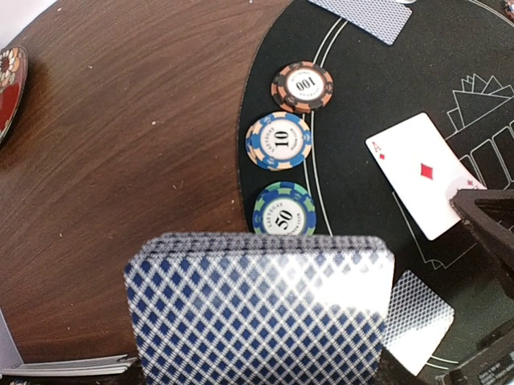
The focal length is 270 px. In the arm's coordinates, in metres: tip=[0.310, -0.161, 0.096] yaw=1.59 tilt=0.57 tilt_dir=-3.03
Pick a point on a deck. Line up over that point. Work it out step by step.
Deck: pixel (257, 313)
Where the gripper would land: (266, 340)
Gap right in the image ≈ -0.001 m
Gap up in the image ≈ 0.022 m
Image right, in the arm's axes = (cos(yaw), sin(yaw)) = (cos(1.59), sin(1.59)) = (-0.019, 1.000)
Image up, in the arm's axes = (-sin(yaw), cos(yaw)) = (-1.000, -0.019)
Move = gap right * image right + gap up * image up = -0.001 * (-0.019, 1.000) + 0.022 * (-1.000, -0.019) = (-0.022, -0.001) m
Goal = tip + move = (0.310, -0.161) + (-0.022, -0.001) = (0.288, -0.162) m
Length of the move = sqrt((-0.022)^2 + (-0.001)^2) = 0.022 m
Lined up to begin with (within 0.02 m)? 0.022 >= 0.02, so no
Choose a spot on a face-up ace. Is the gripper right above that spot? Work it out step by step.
Face-up ace: pixel (422, 172)
Where the gripper would land: (266, 340)
Gap right in the image ≈ 0.111 m
Gap up in the image ≈ 0.085 m
Image right, in the arm's axes = (cos(yaw), sin(yaw)) = (cos(1.59), sin(1.59)) = (-0.019, 1.000)
Image up, in the arm's axes = (-sin(yaw), cos(yaw)) = (-1.000, -0.019)
Move = gap right * image right + gap up * image up = 0.111 * (-0.019, 1.000) + 0.085 * (-1.000, -0.019) = (-0.087, 0.109) m
Goal = tip + move = (0.310, -0.161) + (-0.087, 0.109) = (0.223, -0.052) m
Length of the move = sqrt((-0.087)^2 + 0.109^2) = 0.139 m
Lined up (within 0.02 m)? 0.139 >= 0.02, so no
